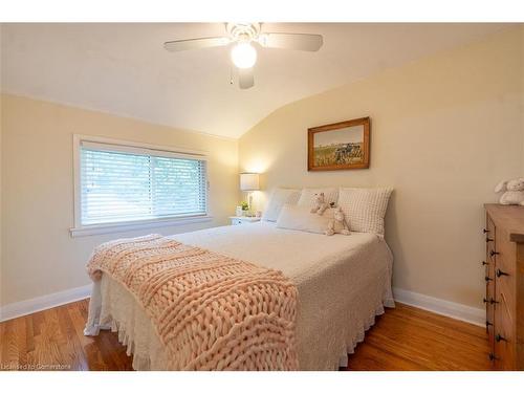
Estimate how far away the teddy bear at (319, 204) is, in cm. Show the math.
Opposite edges: (320, 192), (320, 214)
Actual size ~ 22.2 cm
Apparent size = 214 - 192 = 22 px
Focal length ~ 230 px
Distance = focal length * actual size / apparent size = 230 * 22.2 / 22 = 232.1 cm
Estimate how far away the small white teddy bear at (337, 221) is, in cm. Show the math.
Opposite edges: (337, 206), (337, 234)
Actual size ~ 25.4 cm
Apparent size = 234 - 206 = 28 px
Distance = focal length * actual size / apparent size = 230 * 25.4 / 28 = 208.6 cm
